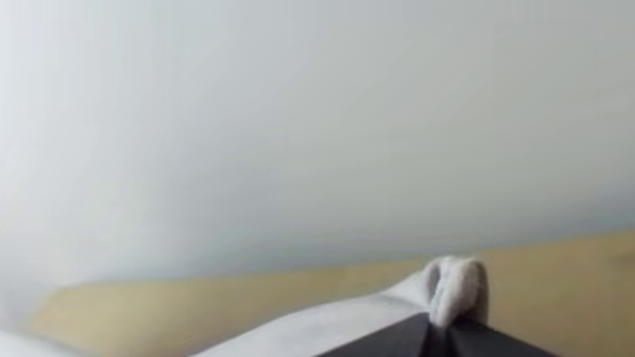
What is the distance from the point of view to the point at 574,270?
0.417m

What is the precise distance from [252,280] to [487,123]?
33.1 centimetres

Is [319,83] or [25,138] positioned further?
[25,138]

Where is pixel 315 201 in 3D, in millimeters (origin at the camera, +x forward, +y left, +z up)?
(588, 2, -24)

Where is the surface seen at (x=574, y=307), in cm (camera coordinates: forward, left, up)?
(38.4, -19.3, -10.1)

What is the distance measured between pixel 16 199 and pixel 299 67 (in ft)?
1.995

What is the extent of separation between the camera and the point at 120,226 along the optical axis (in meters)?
0.750

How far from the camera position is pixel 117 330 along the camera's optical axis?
27.06 inches

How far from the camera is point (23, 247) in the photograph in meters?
0.914

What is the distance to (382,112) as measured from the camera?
50.5cm

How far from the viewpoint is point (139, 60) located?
586 mm

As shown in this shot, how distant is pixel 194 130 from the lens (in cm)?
60.4

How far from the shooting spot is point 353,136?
532 mm

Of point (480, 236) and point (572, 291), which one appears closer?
point (572, 291)

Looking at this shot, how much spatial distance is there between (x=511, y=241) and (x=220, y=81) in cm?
33.3

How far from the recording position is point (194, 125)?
0.601 m

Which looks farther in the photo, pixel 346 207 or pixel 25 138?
pixel 25 138

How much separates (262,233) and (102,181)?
0.814 ft

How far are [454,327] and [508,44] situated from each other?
0.385 metres

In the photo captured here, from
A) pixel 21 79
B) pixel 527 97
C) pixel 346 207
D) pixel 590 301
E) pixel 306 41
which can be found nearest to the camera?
pixel 590 301

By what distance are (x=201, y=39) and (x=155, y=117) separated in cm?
12.3

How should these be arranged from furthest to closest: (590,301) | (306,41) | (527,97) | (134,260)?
(134,260) → (306,41) → (527,97) → (590,301)

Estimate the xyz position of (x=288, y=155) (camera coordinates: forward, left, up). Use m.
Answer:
(0.573, 0.030, 0.023)
